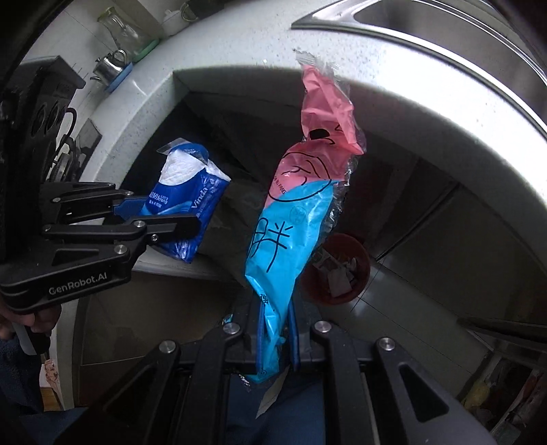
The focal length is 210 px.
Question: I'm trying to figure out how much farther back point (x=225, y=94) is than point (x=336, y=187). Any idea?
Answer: 0.112 m

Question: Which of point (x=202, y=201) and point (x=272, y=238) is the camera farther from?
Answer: point (x=202, y=201)

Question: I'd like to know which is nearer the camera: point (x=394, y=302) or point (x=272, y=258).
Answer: point (x=272, y=258)

